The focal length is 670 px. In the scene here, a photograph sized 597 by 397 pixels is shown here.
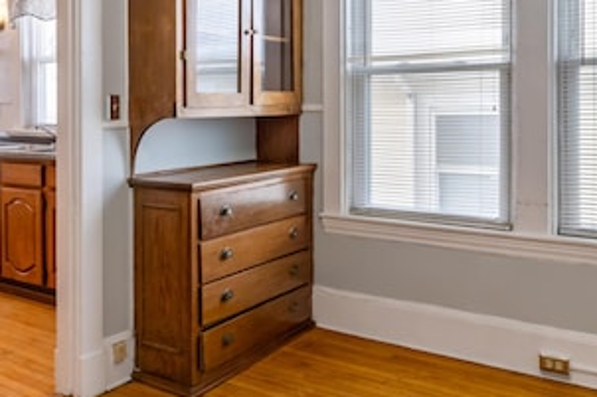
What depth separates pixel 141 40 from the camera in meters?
2.82

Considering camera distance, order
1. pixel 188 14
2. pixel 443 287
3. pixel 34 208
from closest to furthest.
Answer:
pixel 188 14 → pixel 443 287 → pixel 34 208

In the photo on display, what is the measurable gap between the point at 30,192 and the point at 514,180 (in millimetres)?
2799

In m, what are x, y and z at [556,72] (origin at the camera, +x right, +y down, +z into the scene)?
(1.12, -0.55, 2.89)

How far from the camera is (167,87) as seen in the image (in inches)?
109

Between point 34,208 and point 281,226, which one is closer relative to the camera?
point 281,226

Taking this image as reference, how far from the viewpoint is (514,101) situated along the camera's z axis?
2.99m

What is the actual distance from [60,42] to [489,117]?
1.93 m

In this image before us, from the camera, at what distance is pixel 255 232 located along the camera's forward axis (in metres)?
3.19

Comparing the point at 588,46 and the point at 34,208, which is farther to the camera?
the point at 34,208

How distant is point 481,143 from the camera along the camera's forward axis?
3.14m

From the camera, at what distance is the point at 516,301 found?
310cm

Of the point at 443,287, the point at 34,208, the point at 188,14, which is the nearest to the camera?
the point at 188,14

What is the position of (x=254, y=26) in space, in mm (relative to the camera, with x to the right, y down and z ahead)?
(-213, -820, 3119)

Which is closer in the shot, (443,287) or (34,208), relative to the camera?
(443,287)

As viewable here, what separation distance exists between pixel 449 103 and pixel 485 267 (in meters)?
0.79

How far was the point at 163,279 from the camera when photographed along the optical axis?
290 cm

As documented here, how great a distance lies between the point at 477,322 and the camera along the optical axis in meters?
3.20

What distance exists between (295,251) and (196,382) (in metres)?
0.90

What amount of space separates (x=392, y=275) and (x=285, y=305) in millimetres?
558

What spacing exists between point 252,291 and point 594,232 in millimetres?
1533

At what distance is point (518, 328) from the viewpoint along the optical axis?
3.10 meters

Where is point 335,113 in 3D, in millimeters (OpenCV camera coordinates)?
(189, -447, 3470)
